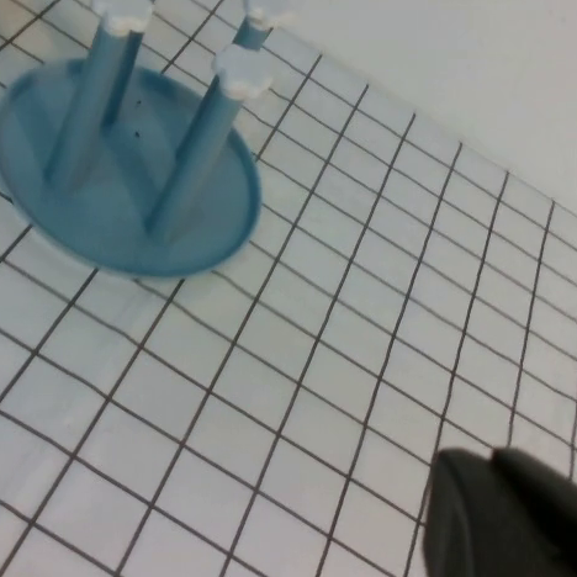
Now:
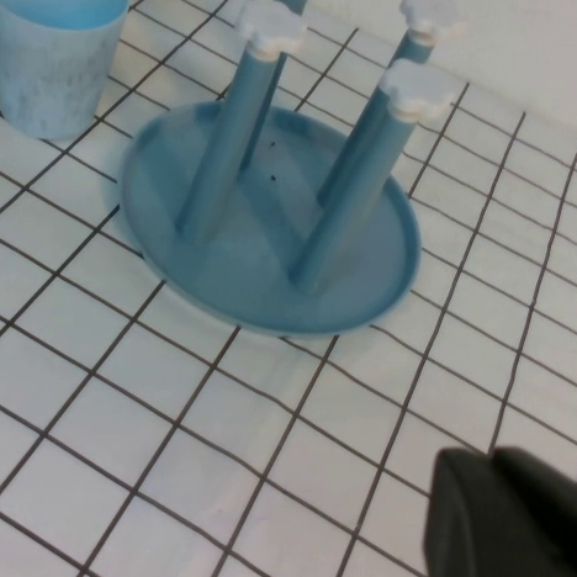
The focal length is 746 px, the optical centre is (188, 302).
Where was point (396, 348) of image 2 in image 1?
[232, 291]
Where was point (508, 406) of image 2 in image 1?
[320, 342]
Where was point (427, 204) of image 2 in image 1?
[272, 165]
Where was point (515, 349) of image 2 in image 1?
[332, 295]
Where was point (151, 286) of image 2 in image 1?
[18, 229]
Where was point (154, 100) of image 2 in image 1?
[30, 53]
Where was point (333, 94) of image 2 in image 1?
[198, 58]
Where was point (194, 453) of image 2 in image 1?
[49, 377]
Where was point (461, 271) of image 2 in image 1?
[295, 227]
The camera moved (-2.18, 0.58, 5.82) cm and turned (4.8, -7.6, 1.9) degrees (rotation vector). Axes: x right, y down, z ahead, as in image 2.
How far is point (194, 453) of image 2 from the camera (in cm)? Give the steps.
Same point in image 1: (49, 377)
Lens distortion: small
With the camera's turn undone = (49, 377) rotated by (-4.8, 7.6, -1.9) degrees = (152, 442)
Disparity in x = 152 - 194 = -42 px
Pixels from centre = 152 - 188 = -36 px
Depth = (focal length * move right - pixels from centre * move ahead) / disparity = (746 * (-2.18) - (-36) * 5.82) / (-42) = (-1626.28 - (-209.52)) / (-42) = -1416.76 / (-42) = 33.7 cm
